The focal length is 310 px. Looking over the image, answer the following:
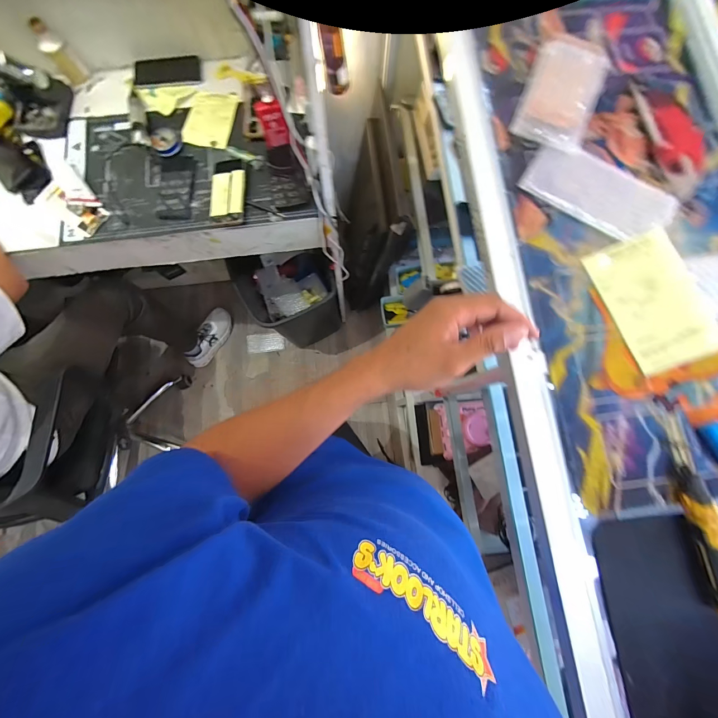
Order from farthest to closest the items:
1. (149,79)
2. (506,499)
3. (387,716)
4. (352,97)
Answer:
(352,97), (149,79), (506,499), (387,716)

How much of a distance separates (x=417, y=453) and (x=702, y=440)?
790 millimetres

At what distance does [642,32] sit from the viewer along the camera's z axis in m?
0.421

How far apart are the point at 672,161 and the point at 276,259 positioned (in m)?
1.133

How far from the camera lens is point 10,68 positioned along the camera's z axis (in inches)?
24.82

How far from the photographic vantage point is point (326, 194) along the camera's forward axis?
0.648 meters

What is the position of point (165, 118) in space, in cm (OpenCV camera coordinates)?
(-45.3, -56.4, 73.1)

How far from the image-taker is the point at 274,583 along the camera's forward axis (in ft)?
0.448

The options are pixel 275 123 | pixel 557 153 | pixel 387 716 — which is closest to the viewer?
pixel 387 716

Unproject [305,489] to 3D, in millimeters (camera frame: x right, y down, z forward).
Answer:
(-59, 142, 341)

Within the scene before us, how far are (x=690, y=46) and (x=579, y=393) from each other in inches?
20.01

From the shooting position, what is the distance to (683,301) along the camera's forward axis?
34.7 cm

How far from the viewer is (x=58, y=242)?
0.691 metres

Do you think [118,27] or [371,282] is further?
[371,282]

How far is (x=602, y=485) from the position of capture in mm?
334

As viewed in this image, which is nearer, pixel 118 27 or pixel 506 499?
pixel 506 499

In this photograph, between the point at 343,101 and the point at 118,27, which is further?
the point at 343,101

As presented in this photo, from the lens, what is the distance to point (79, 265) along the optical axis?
78.0 centimetres

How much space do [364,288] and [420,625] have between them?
1077mm

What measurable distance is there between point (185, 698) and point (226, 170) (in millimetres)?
838

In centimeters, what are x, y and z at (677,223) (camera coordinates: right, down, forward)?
(38.9, -16.5, 38.1)

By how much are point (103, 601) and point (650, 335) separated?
19.73 inches

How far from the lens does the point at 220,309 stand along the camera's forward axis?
1.406 m
